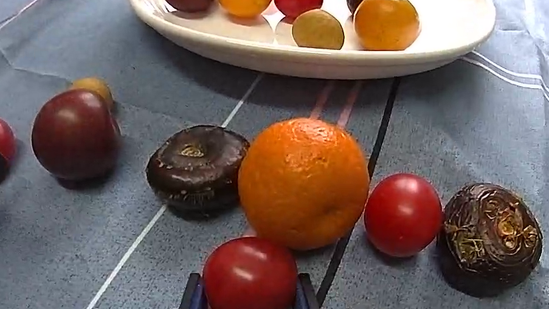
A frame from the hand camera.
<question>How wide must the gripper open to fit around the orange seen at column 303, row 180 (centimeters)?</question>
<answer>4.3 centimeters</answer>
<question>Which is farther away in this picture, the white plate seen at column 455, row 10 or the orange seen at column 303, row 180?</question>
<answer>the white plate</answer>
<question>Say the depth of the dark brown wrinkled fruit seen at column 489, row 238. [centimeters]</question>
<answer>11.1 centimeters</answer>
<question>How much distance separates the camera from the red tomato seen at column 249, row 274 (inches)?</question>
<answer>4.3 inches</answer>
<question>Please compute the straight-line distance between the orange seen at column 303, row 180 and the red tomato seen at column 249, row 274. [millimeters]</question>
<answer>32 millimeters</answer>
